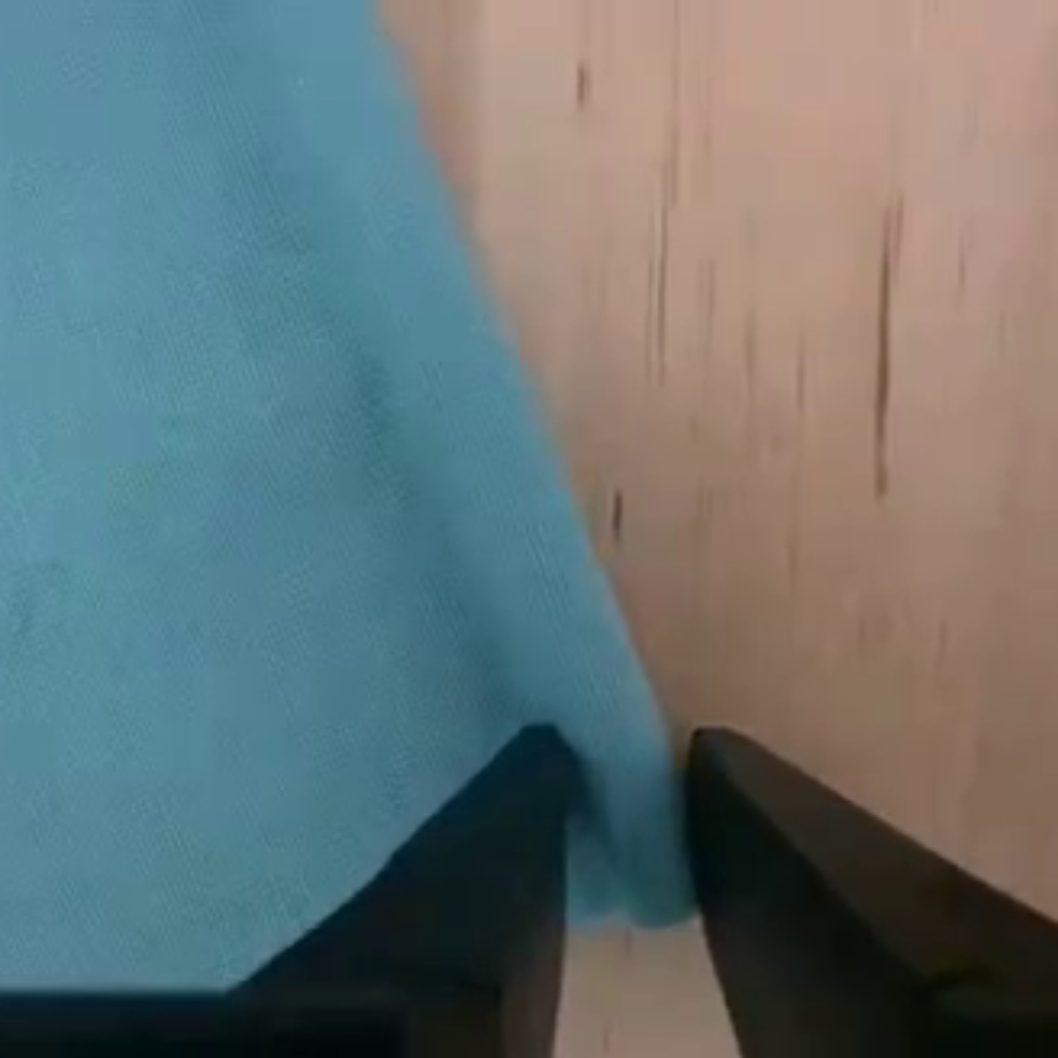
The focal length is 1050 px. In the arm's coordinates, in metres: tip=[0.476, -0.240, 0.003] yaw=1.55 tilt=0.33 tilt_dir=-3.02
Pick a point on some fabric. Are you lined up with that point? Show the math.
Fabric: at (43, 575)
Going straight down, the gripper lands at: (628, 764)
Offset right in the image: about -0.062 m
Offset up in the image: about 0.020 m
Image right, in the arm's axes = (cos(yaw), sin(yaw)) = (cos(1.55), sin(1.55)) = (0.021, 1.000)
Image up, in the arm's axes = (-sin(yaw), cos(yaw)) = (-1.000, 0.021)
Move = offset right * image right + offset up * image up = -0.062 * (0.021, 1.000) + 0.020 * (-1.000, 0.021) = (-0.021, -0.062) m
Target = tip + move = (0.476, -0.240) + (-0.021, -0.062) = (0.455, -0.302) m
Distance to move = sqrt((-0.021)^2 + (-0.062)^2) = 0.065 m
Lined up (within 0.02 m)? 0.065 >= 0.02, so no
